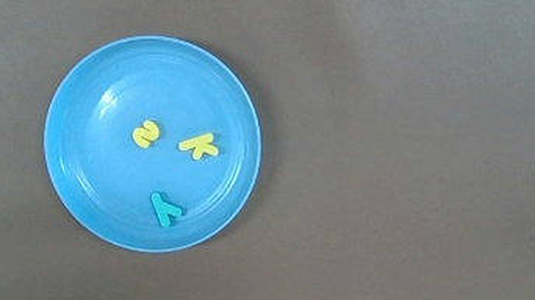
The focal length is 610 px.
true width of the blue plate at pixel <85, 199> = 20 cm
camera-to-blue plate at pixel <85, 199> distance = 57 cm
